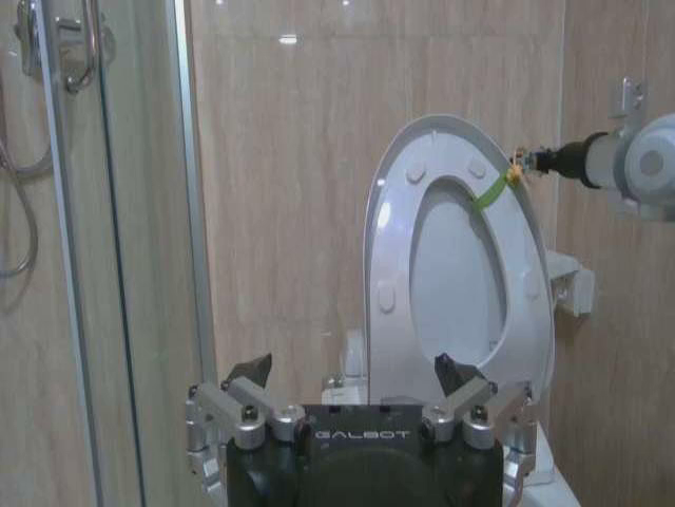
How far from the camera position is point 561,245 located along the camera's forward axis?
1.057 metres

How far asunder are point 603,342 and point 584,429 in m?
0.216

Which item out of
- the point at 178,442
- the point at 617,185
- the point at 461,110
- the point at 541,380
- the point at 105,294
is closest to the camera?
the point at 617,185

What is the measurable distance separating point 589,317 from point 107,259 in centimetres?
118.4

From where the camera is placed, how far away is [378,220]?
70.4cm

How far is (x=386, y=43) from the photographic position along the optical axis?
0.959m

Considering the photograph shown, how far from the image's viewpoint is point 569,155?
23.30 inches

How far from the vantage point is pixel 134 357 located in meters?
0.645

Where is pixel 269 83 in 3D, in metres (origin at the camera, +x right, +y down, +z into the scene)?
(-0.189, -0.365, 0.950)

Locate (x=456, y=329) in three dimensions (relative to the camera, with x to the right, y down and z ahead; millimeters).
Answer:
(259, 115, 746)

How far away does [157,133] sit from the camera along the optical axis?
33.00 inches

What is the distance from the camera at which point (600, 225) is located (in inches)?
35.86

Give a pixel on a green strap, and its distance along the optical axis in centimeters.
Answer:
(490,193), 71.4 centimeters

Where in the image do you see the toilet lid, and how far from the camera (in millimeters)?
(397, 231), 702 millimeters

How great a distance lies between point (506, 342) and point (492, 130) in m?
0.547

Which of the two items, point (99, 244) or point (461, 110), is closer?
point (99, 244)

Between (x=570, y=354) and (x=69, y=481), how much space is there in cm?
152.4

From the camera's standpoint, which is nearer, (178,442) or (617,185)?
(617,185)

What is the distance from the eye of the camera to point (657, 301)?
0.766m
